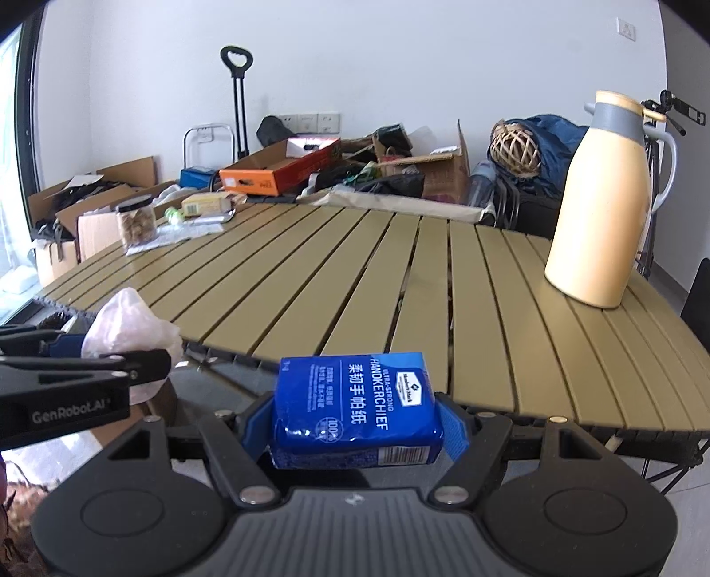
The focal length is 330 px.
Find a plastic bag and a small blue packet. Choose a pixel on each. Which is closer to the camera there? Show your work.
Plastic bag: at (124, 325), depth ≈ 14.8 cm
Small blue packet: at (358, 411), depth ≈ 12.2 cm
Depths: 12.2 < 14.8
Answer: small blue packet
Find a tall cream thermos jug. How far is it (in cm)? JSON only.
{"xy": [607, 189], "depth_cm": 31.5}
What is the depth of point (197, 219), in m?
0.681
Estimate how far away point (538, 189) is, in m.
0.896
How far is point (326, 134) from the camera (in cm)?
116.1
